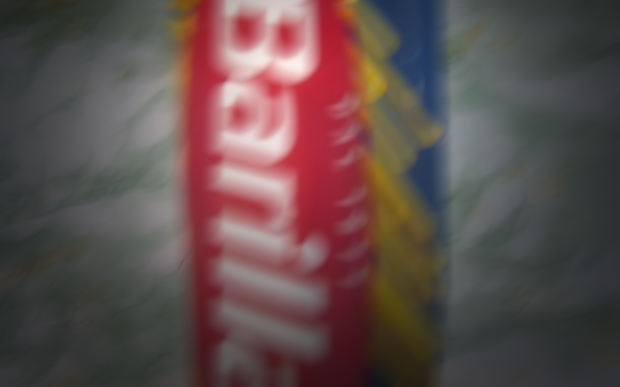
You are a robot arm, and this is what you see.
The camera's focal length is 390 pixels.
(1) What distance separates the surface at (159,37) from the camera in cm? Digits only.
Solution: 27.2
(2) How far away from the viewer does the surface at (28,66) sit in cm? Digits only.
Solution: 29.7
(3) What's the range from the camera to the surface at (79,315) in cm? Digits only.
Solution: 25.8
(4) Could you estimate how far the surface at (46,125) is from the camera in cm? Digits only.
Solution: 28.5
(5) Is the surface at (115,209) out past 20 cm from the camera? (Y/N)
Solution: Y.
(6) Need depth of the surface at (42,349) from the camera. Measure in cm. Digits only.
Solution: 26.1
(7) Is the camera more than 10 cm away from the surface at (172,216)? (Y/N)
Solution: Y.
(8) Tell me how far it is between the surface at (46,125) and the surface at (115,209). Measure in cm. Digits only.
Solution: 9.0
